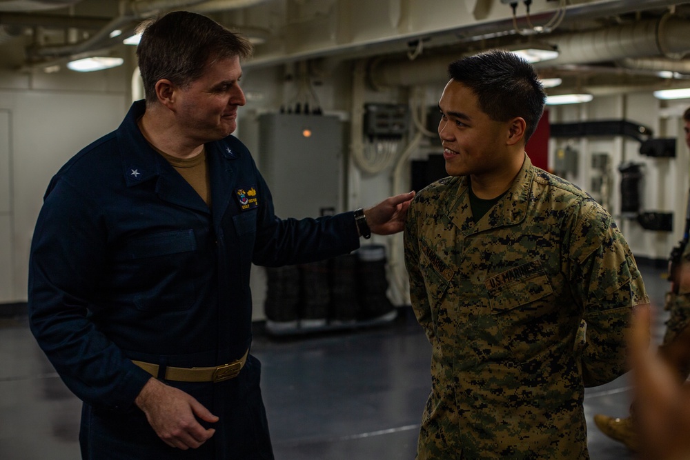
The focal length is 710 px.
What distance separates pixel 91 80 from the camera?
7938mm

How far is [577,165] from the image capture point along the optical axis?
42.0 ft

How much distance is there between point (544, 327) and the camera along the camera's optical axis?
71.0 inches

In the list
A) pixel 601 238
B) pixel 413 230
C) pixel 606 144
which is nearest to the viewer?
pixel 601 238

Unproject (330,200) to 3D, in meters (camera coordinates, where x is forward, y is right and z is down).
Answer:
(7.25, -0.14, -0.30)

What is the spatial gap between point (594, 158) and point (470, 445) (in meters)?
11.4

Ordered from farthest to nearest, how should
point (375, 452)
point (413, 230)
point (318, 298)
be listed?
point (318, 298) > point (375, 452) > point (413, 230)

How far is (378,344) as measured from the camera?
670 cm

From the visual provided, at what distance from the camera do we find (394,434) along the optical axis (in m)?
4.36

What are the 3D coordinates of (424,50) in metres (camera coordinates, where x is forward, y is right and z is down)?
(7.60, 0.85, -1.93)

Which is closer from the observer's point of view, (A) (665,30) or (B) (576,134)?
(A) (665,30)

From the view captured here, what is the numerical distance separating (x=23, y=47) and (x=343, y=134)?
354 cm

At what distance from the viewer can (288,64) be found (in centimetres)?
729

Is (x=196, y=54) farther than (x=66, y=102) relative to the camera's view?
No

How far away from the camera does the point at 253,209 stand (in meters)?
2.07

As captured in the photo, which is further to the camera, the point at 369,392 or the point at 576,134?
the point at 576,134

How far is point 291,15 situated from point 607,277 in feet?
16.5

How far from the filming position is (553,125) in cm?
1305

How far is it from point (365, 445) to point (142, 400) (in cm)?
267

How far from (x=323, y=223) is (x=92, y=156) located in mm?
761

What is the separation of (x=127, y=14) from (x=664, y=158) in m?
9.16

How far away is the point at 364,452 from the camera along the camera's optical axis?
4.07m

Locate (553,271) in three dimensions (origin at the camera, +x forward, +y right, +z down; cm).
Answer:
(178, 52, 10)
